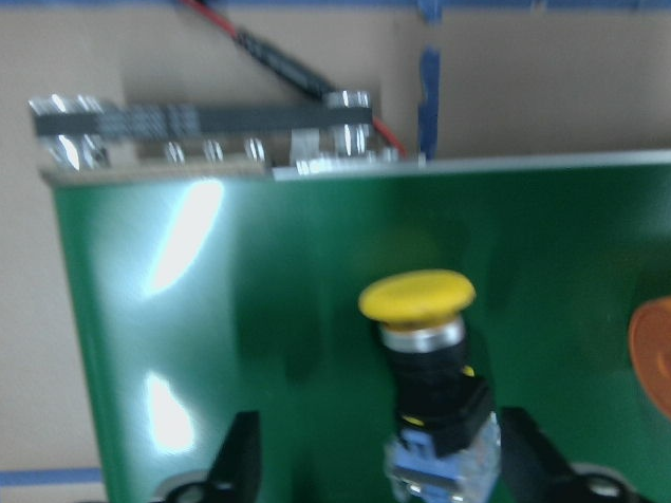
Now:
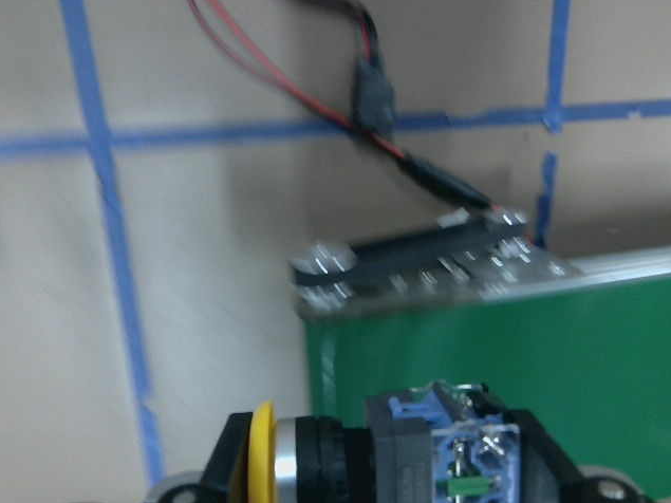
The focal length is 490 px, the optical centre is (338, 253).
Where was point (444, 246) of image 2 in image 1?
[242, 115]
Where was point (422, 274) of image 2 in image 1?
[207, 145]
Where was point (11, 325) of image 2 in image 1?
out of view
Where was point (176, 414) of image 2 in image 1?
out of view
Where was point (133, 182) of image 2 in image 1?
out of view
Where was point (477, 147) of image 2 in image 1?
[335, 35]
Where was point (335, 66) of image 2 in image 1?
out of view
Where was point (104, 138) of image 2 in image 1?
out of view
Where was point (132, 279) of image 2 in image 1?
out of view
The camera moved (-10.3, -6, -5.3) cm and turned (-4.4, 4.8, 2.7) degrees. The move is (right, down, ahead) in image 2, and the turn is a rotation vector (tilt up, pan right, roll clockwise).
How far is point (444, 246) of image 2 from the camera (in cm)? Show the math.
In image 1: (242, 115)
Lens distortion: small
Corrected for the turn = (242, 115) rotated by (4.4, -4.8, -2.7) degrees = (188, 76)
Disparity in x = 188 - 444 = -256 px
Pixels from centre = 188 - 338 = -150 px
Depth = (focal length × move right - pixels from centre × move ahead) / disparity = (490 × (-10.3) - (-150) × (-5.3)) / (-256) = (-5047 - 795) / (-256) = -5842 / (-256) = 22.8 cm
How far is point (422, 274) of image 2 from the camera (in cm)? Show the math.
In image 1: (207, 145)
Lens distortion: small
Corrected for the turn = (207, 145) rotated by (4.4, -4.8, -2.7) degrees = (153, 109)
Disparity in x = 153 - 422 = -269 px
Pixels from centre = 153 - 338 = -185 px
Depth = (focal length × move right - pixels from centre × move ahead) / disparity = (490 × (-10.3) - (-185) × (-5.3)) / (-269) = (-5047 - 980.5) / (-269) = -6027.5 / (-269) = 22.4 cm
